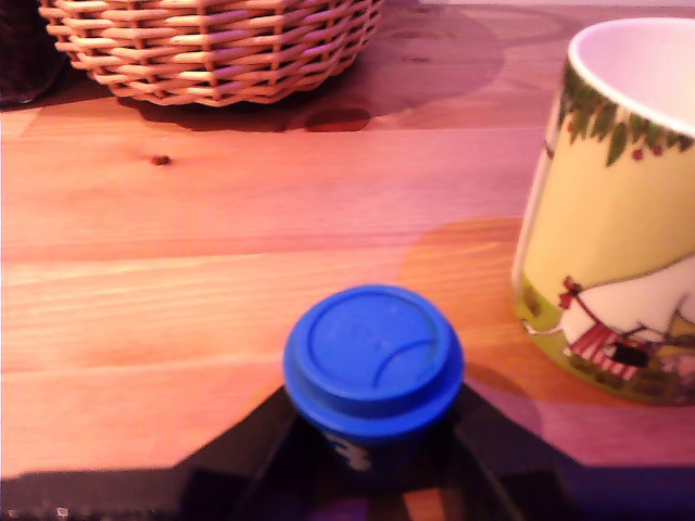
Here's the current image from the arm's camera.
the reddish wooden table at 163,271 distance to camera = 171 mm.
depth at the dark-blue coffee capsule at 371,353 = 87 mm.
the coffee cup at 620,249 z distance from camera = 112 mm.
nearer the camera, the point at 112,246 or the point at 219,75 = The point at 112,246.
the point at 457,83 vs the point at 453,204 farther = The point at 457,83.
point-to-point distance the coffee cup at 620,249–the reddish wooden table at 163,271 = 138 mm.
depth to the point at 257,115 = 262 mm.
